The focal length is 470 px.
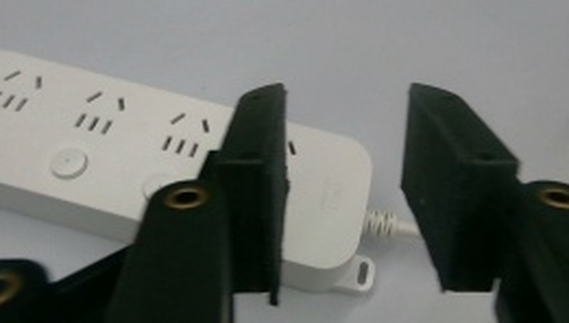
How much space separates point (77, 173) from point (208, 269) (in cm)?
16.7

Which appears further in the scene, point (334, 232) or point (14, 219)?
point (14, 219)

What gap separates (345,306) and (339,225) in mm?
41

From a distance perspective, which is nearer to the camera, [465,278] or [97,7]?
[465,278]

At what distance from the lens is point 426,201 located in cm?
9.3

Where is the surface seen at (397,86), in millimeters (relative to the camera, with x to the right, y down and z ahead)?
(69, -46, 284)

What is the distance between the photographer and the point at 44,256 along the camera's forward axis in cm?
22.4

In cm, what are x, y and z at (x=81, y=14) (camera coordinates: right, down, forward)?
(-12.7, -9.3, 30.2)

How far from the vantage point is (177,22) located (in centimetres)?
30.3

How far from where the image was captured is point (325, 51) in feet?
0.972

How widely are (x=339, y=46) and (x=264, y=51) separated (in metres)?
0.047

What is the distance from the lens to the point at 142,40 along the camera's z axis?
29.4 cm

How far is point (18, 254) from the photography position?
0.736 ft

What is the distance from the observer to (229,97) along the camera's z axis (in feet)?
0.901

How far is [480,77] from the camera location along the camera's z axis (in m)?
0.290

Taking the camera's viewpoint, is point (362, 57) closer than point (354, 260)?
No

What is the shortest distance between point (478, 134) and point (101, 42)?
0.263m

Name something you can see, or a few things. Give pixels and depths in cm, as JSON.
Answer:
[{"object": "white power strip", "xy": [57, 147], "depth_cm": 21.8}]
